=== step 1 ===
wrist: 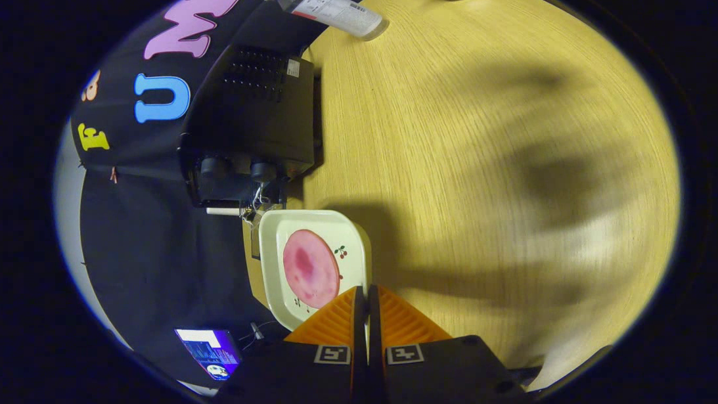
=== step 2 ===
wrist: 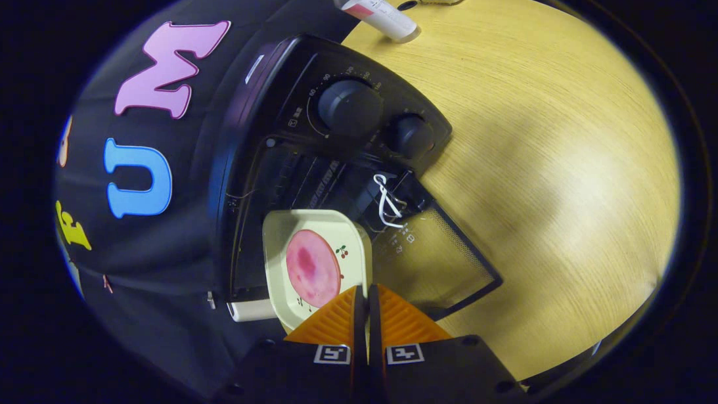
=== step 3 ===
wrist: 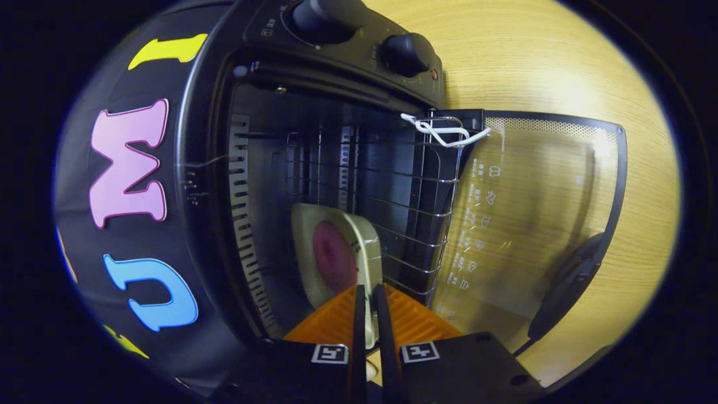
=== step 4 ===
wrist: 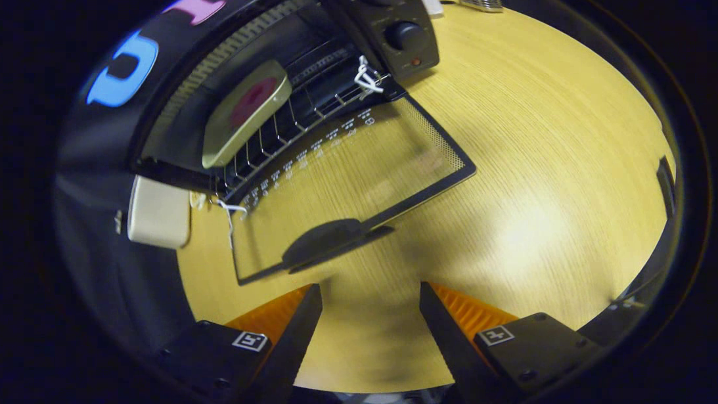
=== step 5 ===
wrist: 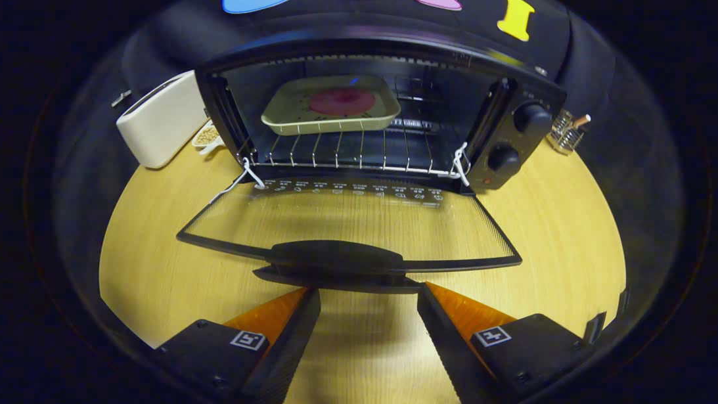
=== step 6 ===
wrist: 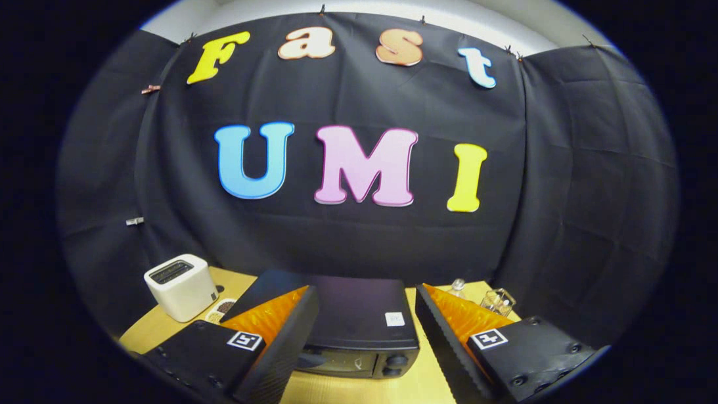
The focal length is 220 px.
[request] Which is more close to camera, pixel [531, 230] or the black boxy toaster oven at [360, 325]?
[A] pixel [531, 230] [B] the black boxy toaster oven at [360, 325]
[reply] B
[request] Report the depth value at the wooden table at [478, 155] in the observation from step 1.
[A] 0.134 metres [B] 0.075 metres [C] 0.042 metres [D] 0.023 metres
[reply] A
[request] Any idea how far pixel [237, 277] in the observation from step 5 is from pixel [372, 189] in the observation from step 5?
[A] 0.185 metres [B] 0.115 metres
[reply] A
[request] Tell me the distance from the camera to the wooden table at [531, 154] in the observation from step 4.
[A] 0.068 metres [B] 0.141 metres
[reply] B
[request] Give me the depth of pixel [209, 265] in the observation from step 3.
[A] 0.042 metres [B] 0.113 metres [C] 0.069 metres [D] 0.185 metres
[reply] C
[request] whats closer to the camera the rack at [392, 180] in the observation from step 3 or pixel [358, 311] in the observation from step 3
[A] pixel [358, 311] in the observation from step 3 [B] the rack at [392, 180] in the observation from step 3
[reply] A
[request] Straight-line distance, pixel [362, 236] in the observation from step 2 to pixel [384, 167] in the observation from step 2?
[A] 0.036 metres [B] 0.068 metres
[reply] B
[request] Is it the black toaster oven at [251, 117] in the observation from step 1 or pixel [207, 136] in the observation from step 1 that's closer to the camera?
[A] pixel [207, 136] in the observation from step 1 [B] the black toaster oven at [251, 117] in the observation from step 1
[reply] A
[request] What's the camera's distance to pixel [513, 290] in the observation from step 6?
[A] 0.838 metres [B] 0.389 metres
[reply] A
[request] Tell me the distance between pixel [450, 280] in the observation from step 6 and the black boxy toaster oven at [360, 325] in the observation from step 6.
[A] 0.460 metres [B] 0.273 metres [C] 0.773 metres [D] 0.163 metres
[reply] C
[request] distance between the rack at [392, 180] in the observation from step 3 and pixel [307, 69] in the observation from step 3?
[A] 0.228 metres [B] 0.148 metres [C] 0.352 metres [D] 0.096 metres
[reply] B
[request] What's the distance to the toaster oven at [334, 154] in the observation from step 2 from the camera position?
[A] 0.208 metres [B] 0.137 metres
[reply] B
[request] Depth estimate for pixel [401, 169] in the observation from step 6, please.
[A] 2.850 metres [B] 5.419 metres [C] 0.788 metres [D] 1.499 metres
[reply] C
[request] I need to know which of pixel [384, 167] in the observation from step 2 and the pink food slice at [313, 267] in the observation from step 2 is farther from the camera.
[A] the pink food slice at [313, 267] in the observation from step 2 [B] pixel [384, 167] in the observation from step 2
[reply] A
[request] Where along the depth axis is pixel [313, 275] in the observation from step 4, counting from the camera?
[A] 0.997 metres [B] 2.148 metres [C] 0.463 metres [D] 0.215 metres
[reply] D
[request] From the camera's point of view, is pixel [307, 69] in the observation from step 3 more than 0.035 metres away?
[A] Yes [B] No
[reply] A
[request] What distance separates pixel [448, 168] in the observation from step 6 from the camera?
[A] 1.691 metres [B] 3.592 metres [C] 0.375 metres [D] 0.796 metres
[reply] D
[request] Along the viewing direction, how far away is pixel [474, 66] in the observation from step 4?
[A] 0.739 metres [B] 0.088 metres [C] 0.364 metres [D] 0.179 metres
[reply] D
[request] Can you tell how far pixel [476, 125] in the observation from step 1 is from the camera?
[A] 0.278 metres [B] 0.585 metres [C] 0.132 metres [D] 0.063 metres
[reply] C
